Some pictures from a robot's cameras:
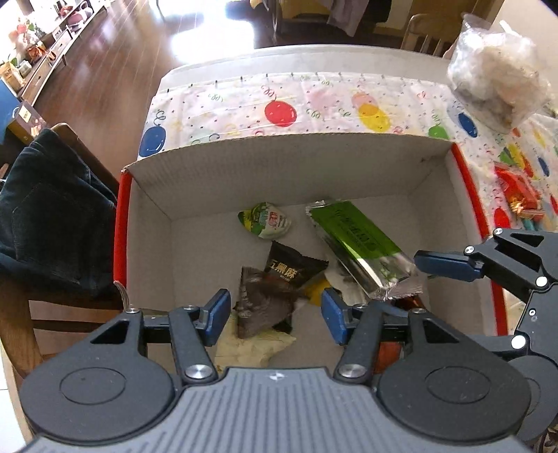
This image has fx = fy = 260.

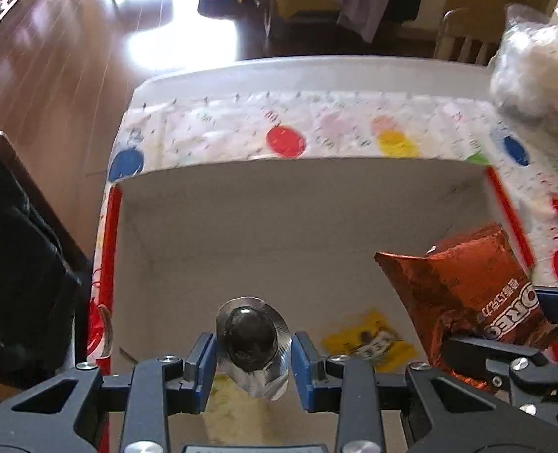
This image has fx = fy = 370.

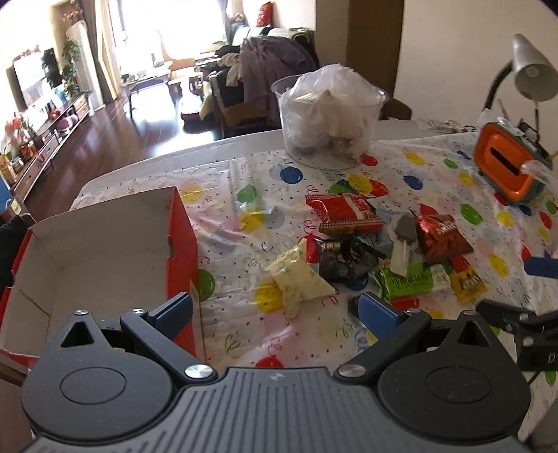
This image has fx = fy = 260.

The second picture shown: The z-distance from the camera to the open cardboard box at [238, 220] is 0.281m.
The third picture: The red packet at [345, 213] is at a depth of 0.360m.
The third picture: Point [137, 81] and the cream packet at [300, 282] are 3.409m apart.
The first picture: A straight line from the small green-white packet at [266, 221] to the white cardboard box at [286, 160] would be 0.069m long.
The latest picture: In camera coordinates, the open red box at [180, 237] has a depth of 0.290m.
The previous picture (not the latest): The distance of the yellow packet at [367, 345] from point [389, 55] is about 1.901m.
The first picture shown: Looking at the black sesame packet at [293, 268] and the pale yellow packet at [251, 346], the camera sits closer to the pale yellow packet.
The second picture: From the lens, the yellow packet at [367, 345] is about 0.259m away.
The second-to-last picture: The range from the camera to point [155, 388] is 0.081m.
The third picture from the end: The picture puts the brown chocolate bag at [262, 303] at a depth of 0.202m.
